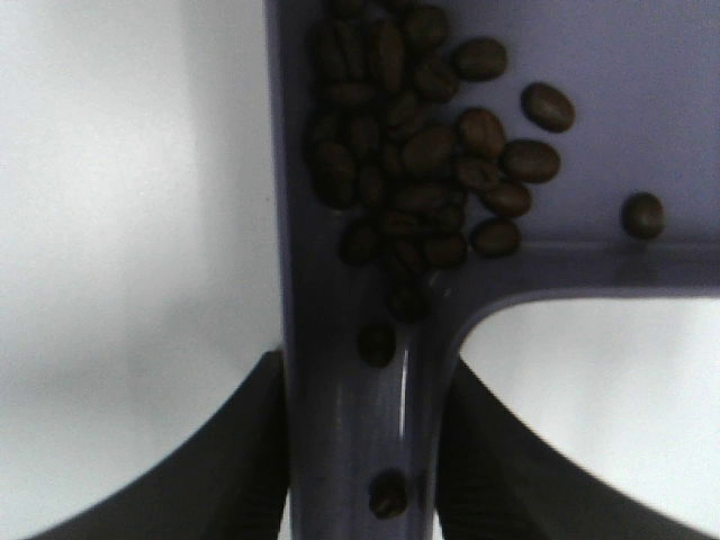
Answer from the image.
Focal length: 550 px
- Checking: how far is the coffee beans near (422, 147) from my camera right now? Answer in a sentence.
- The camera is separated from the coffee beans near (422, 147) by 11.4 cm.
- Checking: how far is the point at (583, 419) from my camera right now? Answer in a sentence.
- The camera is separated from the point at (583, 419) by 15.5 cm.
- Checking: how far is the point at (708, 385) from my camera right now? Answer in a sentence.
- The camera is separated from the point at (708, 385) by 16.0 cm.
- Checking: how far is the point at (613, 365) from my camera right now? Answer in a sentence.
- The camera is separated from the point at (613, 365) by 15.1 cm.
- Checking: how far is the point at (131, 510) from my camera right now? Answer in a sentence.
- The camera is separated from the point at (131, 510) by 6.5 cm.
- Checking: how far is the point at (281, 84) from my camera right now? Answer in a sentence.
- The camera is separated from the point at (281, 84) by 11.3 cm.
